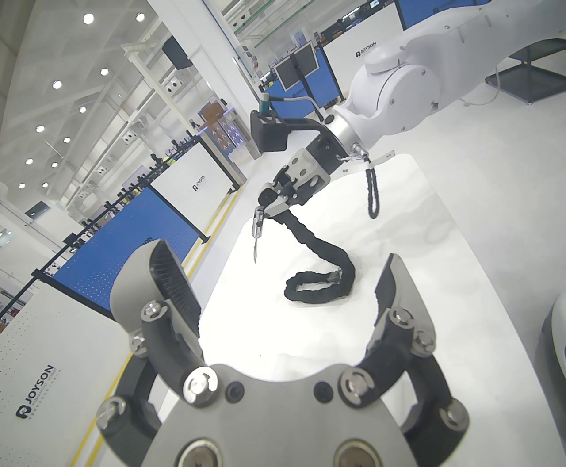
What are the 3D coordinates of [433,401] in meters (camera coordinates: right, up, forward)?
(0.049, -0.050, 0.063)

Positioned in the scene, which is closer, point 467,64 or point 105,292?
point 467,64

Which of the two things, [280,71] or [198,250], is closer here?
[280,71]

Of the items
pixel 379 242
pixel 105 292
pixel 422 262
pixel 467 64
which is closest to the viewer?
pixel 467 64

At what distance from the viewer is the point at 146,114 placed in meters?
5.033

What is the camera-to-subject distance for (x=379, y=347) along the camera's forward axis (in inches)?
2.87

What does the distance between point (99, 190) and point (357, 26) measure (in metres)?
6.871

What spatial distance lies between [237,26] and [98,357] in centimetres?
611.5

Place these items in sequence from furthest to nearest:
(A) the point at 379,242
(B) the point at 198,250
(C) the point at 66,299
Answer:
(B) the point at 198,250
(C) the point at 66,299
(A) the point at 379,242

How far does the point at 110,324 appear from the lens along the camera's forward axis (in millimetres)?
1998

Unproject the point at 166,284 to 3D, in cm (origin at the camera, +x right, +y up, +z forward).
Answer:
(-5.2, -1.9, 9.6)

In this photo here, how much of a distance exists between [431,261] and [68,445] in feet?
9.213

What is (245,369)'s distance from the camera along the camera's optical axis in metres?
0.375

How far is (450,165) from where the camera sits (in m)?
1.418

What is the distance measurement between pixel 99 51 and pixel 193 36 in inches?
93.10

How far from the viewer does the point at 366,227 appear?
45.5 centimetres

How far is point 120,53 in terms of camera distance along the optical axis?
13.705ft

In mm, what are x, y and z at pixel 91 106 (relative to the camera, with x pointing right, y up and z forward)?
(-4764, 3467, 4962)

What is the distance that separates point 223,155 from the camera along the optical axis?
11.636 ft

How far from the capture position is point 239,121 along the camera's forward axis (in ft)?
13.613

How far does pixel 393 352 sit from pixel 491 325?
0.268 m

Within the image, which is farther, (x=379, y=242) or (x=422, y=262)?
(x=379, y=242)

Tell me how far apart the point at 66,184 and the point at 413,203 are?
778.3 centimetres
